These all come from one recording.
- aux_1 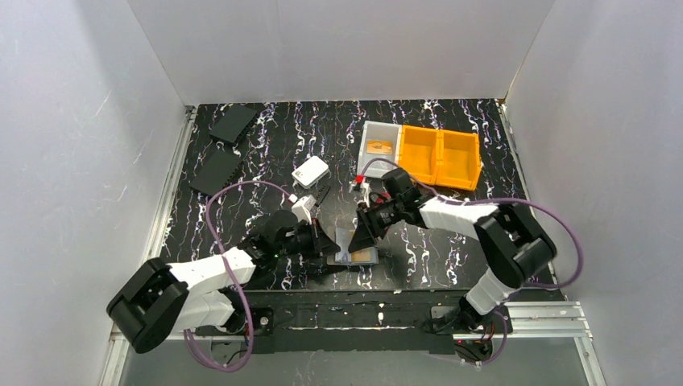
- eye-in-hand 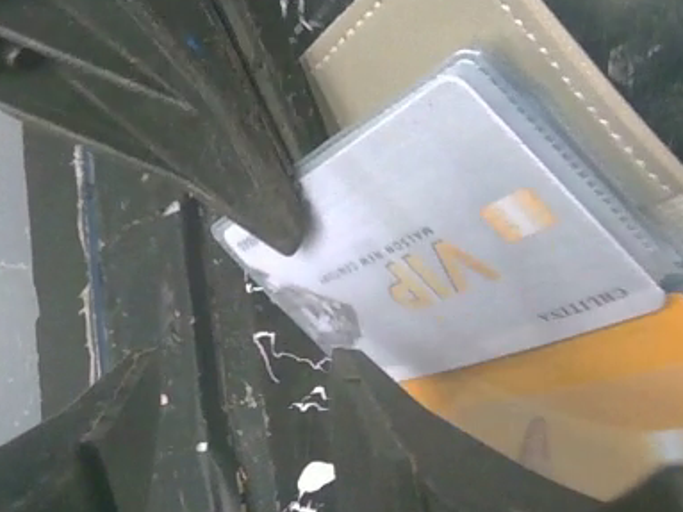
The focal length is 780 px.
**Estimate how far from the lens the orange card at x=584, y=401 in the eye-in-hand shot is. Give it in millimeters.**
148 millimeters

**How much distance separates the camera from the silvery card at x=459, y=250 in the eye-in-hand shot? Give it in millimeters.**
145 millimeters

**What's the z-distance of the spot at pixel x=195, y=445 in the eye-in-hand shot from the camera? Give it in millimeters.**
292 millimeters

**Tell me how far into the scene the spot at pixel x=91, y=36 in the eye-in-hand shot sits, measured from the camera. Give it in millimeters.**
148 millimeters

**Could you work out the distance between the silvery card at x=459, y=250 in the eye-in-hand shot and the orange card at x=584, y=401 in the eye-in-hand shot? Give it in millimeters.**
37 millimeters

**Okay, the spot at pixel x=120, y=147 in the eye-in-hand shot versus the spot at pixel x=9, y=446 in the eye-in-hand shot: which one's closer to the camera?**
the spot at pixel x=9, y=446 in the eye-in-hand shot

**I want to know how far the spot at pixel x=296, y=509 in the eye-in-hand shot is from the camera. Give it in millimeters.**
248 millimeters

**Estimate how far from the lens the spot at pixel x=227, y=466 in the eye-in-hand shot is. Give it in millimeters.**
279 millimeters

